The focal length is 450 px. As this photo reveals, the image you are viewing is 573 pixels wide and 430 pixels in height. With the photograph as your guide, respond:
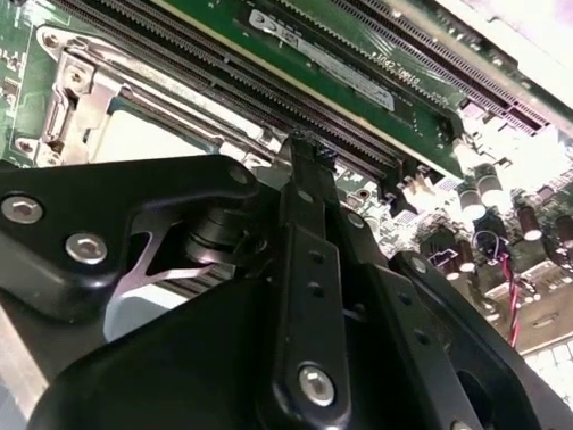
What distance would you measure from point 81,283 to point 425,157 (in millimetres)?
93

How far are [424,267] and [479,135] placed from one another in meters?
0.061

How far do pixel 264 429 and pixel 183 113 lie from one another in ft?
0.393

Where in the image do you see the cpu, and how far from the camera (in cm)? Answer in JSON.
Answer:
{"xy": [150, 132], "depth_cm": 15.9}

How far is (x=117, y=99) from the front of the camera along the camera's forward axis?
0.152 metres

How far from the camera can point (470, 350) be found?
9.9 cm

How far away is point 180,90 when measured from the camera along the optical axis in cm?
15.2

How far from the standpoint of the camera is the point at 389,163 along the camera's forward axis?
0.165m

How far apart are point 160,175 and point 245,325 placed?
0.040 meters

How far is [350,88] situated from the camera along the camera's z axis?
0.122m

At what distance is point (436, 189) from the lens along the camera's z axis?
15.3cm

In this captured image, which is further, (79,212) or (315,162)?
(315,162)

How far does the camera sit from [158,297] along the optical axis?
248mm

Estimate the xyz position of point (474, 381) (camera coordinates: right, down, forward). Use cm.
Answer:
(3.9, 3.4, 9.5)

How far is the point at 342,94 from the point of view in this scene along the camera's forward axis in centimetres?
11.8

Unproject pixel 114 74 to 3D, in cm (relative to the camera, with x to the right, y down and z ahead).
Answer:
(-5.8, -4.7, 14.6)

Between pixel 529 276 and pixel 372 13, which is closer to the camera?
pixel 372 13

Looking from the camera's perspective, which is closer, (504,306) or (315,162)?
(315,162)
